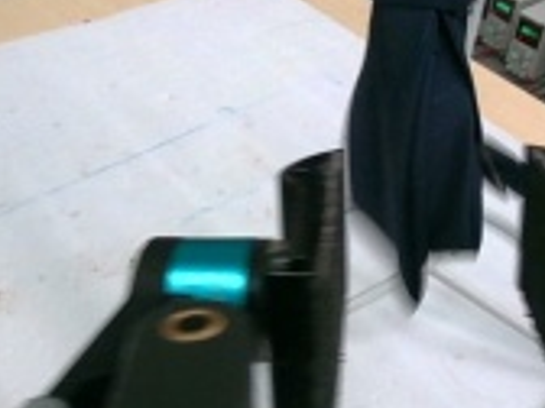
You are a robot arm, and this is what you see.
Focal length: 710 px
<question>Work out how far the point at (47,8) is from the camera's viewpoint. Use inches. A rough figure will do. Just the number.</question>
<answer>20</answer>
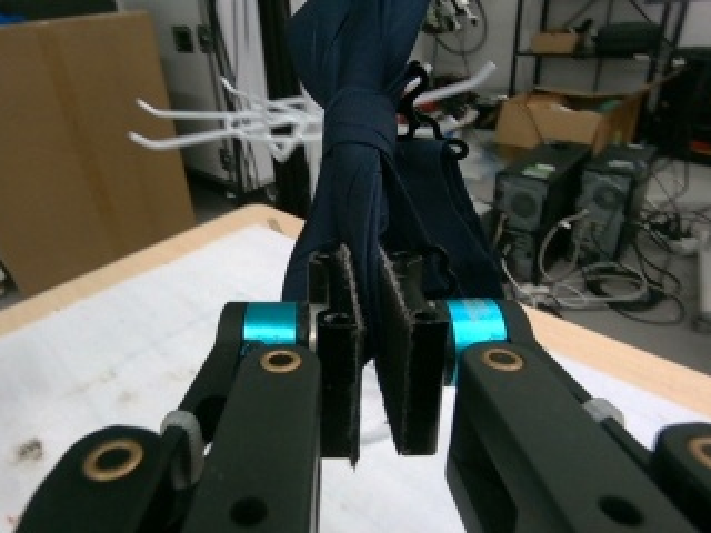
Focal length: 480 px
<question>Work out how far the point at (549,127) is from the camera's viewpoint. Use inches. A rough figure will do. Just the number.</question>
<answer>95</answer>
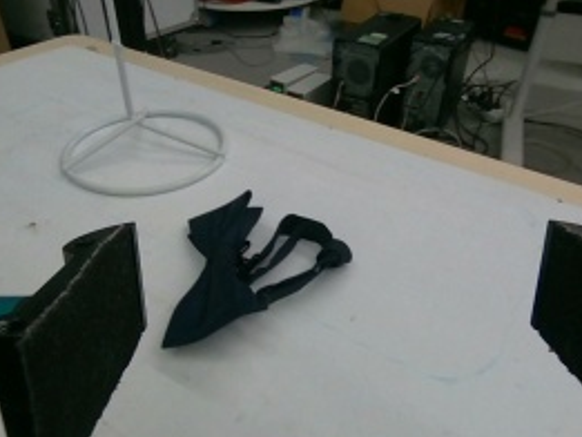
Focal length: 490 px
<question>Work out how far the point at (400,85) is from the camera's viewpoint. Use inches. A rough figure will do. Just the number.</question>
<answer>67</answer>
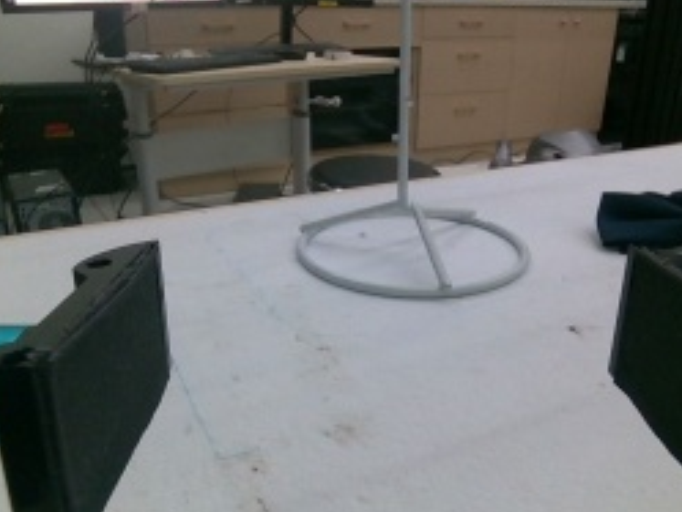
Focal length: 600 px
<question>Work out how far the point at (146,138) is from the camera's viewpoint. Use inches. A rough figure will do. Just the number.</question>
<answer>69</answer>
